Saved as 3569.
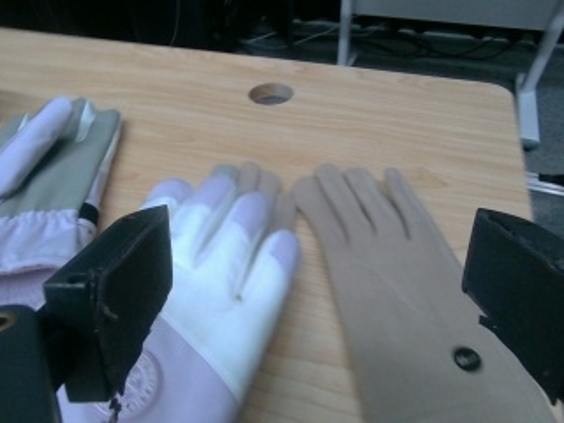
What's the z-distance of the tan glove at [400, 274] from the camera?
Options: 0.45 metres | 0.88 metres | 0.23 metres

0.23 metres

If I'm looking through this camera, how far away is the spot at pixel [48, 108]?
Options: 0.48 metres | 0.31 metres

0.31 metres

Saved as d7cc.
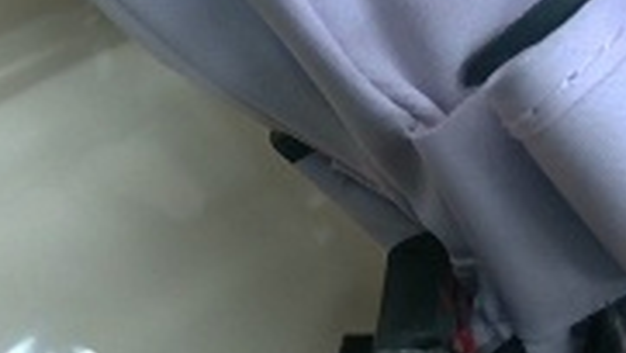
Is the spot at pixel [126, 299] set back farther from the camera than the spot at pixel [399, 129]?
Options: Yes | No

Yes

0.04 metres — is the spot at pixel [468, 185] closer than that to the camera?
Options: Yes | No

No

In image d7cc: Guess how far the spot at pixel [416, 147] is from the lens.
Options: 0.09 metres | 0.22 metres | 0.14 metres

0.09 metres

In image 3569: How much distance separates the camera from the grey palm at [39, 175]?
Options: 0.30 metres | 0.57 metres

0.30 metres

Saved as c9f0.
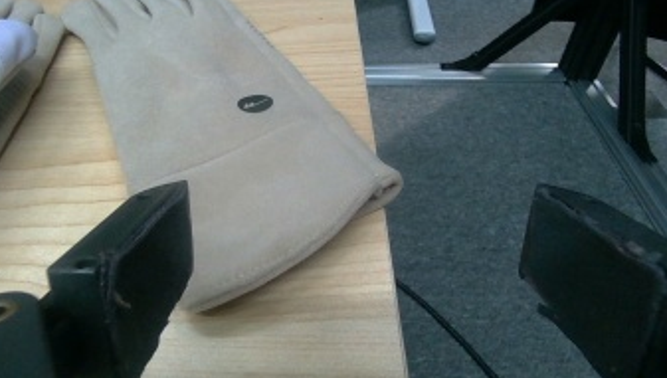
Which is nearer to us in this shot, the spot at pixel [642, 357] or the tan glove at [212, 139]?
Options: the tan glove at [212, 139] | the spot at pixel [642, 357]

the spot at pixel [642, 357]

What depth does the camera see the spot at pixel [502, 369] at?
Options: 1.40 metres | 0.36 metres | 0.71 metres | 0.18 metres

0.71 metres

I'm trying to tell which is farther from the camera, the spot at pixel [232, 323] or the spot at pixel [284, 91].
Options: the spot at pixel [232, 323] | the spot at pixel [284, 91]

the spot at pixel [284, 91]

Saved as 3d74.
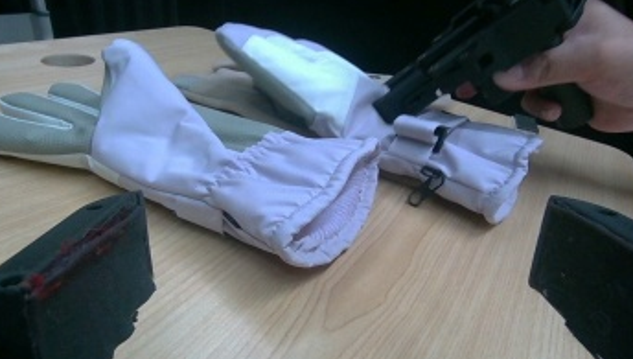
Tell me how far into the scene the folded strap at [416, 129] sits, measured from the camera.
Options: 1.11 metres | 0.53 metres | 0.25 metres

0.25 metres

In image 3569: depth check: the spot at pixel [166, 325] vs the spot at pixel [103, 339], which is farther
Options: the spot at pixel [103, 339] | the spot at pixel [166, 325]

the spot at pixel [166, 325]

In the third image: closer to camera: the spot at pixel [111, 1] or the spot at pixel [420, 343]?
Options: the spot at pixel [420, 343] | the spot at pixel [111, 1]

the spot at pixel [111, 1]

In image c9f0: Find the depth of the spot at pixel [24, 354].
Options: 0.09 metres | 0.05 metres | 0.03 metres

0.05 metres

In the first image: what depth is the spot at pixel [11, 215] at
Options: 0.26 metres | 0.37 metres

0.26 metres

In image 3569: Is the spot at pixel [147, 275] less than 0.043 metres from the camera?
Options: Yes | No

No

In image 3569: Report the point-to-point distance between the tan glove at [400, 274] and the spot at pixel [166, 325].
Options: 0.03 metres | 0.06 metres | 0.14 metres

0.14 metres

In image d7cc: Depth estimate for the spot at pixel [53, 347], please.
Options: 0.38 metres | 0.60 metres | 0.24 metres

0.24 metres

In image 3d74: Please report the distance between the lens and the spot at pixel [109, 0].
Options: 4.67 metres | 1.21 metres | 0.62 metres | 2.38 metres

1.21 metres

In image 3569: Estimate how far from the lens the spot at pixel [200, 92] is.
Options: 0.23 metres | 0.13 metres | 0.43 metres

0.43 metres

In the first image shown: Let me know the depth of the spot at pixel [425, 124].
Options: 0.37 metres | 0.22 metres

0.37 metres

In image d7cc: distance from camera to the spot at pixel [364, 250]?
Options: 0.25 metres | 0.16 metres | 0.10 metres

0.25 metres

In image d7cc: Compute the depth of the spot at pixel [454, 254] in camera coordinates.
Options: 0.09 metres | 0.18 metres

0.09 metres

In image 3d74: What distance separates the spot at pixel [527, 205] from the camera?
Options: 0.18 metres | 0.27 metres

0.27 metres

